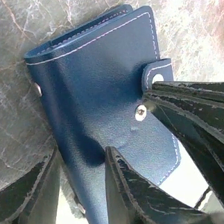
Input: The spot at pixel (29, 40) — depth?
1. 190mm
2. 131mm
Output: 2.
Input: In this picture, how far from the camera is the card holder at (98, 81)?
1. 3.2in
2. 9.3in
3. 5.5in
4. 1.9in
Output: 3.
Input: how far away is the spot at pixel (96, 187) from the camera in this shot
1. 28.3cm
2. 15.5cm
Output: 2.
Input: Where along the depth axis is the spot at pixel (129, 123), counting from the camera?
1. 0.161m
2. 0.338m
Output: 1.
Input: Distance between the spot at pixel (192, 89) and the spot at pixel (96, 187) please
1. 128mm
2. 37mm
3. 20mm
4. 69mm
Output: 4.
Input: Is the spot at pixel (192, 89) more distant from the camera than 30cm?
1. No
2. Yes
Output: 1.
